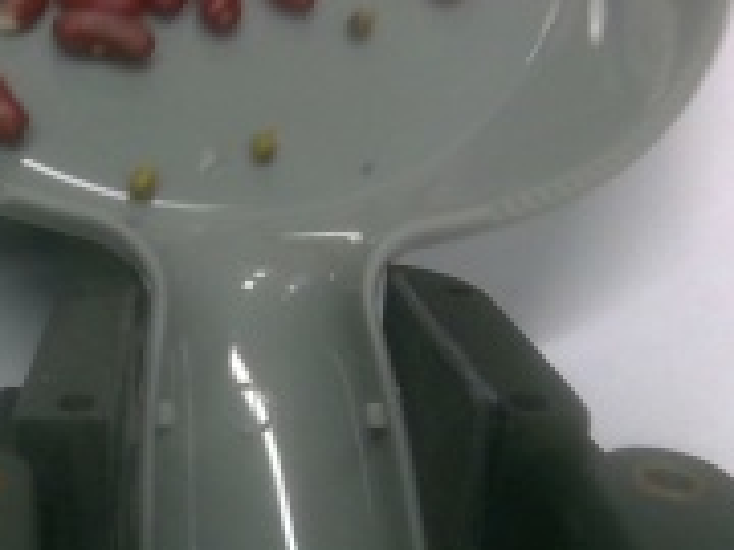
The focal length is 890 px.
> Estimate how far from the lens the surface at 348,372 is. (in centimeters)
about 9.2 centimeters
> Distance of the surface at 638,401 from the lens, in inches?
about 5.8 inches
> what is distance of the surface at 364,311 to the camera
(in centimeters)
about 9.6 centimeters
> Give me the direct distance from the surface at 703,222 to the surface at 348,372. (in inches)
about 4.0 inches
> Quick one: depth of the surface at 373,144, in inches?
about 5.8 inches
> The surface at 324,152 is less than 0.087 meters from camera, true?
no
